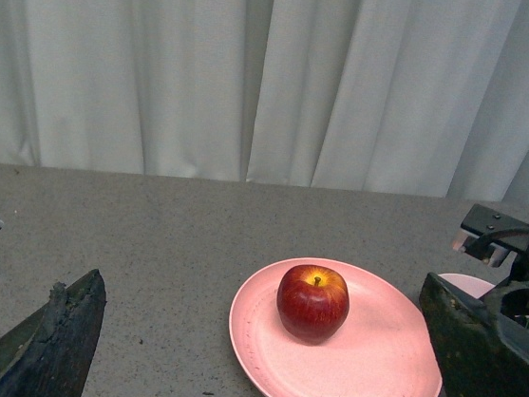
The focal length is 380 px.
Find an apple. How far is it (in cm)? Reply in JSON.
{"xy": [312, 299], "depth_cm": 39.1}
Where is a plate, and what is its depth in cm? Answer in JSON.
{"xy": [368, 382], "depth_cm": 38.6}
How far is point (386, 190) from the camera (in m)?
0.745
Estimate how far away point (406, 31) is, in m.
0.588
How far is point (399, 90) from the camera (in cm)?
63.8
